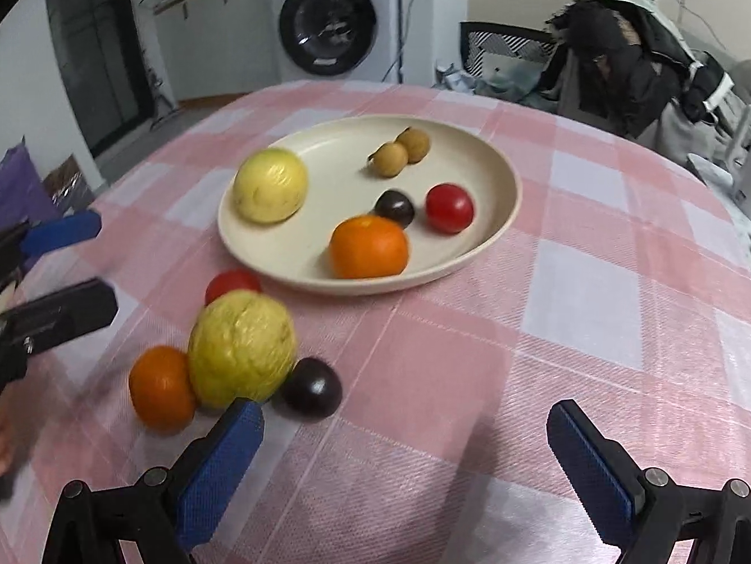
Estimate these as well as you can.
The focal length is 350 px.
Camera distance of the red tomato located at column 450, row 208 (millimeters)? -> 196 mm.
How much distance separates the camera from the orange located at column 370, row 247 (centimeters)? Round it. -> 16 cm.
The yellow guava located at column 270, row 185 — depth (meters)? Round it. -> 0.19 m.
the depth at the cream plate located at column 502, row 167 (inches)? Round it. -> 9 in.
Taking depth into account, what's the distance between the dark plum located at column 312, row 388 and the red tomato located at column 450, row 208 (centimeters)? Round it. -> 13 cm.
